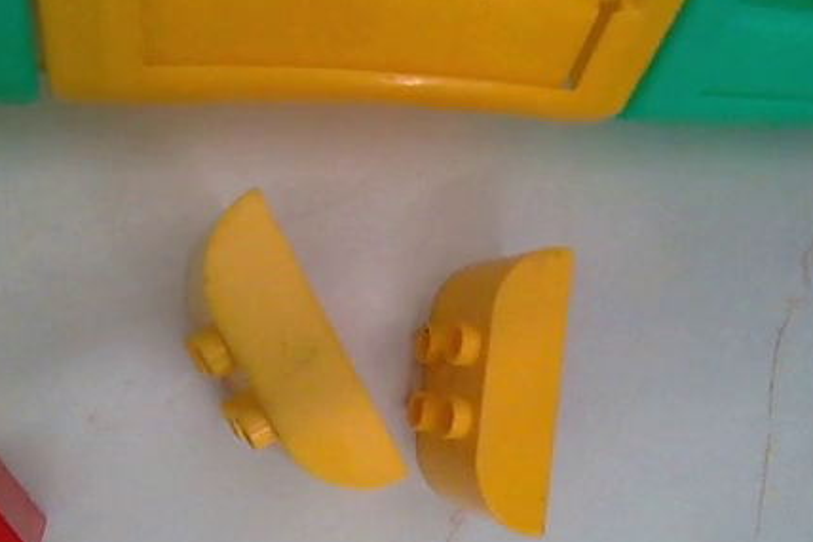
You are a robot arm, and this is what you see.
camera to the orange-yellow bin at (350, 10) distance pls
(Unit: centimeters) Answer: The camera is 13.3 centimeters from the orange-yellow bin at (350, 10).
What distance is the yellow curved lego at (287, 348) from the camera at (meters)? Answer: That's 0.141 meters.
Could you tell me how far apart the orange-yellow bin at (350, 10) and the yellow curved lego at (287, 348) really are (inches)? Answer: The distance is about 2.4 inches.
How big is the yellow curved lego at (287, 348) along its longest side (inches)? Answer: Probably 2.1 inches.
